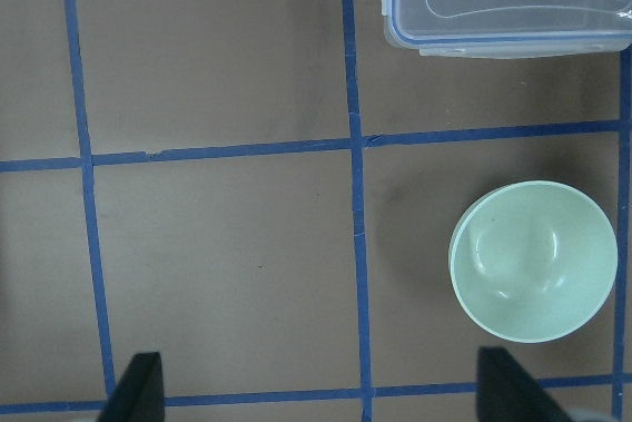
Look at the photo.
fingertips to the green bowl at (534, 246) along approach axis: 30.5 centimetres
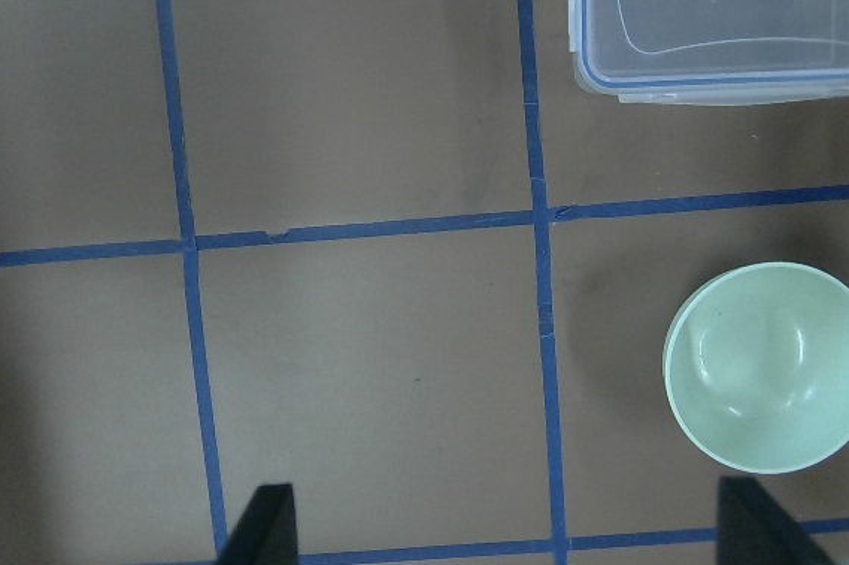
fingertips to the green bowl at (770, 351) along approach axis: 31.8 centimetres
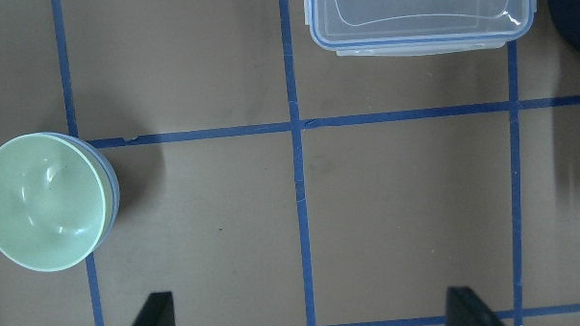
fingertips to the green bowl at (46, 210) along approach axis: 32.6 centimetres
